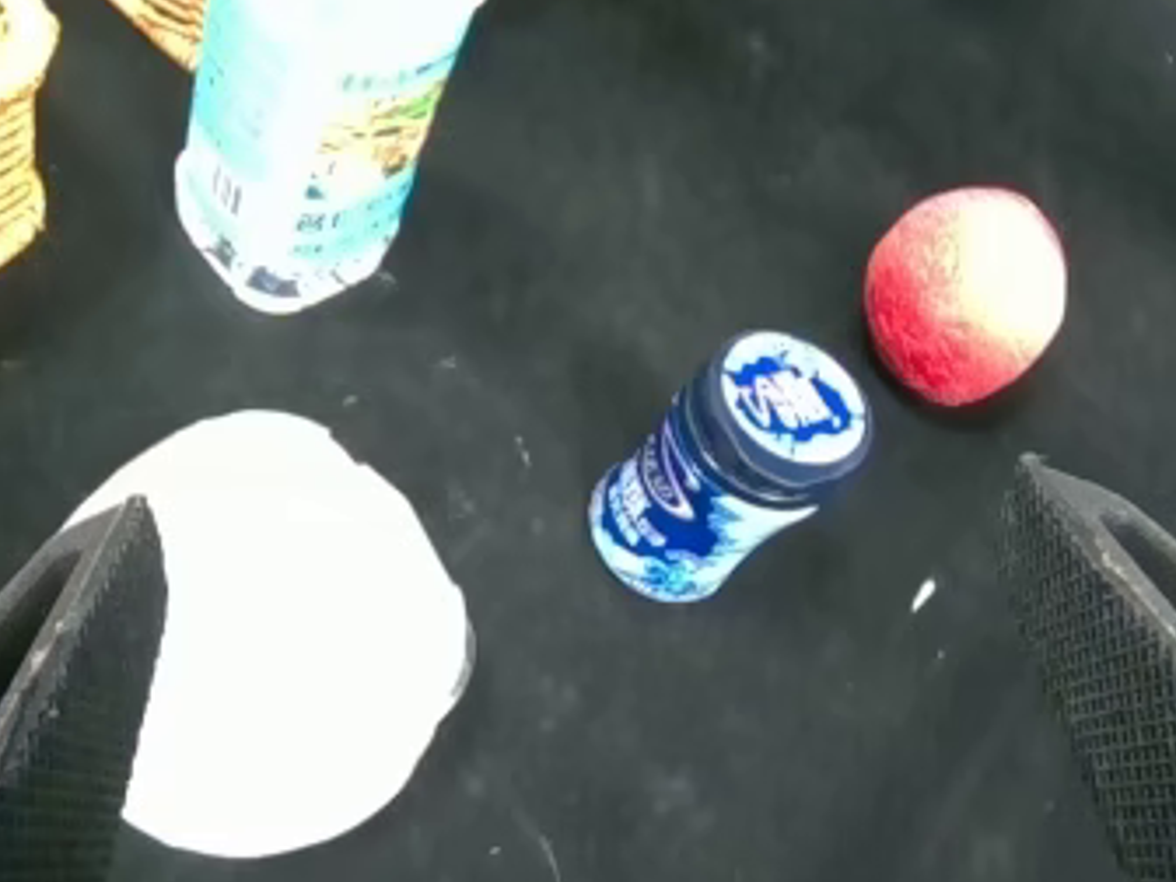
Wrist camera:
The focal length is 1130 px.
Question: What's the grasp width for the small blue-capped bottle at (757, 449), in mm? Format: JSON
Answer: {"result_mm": 43}

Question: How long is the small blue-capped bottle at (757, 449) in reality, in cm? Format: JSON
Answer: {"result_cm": 8.7}

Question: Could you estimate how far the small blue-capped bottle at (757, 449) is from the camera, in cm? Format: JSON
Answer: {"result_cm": 27.9}

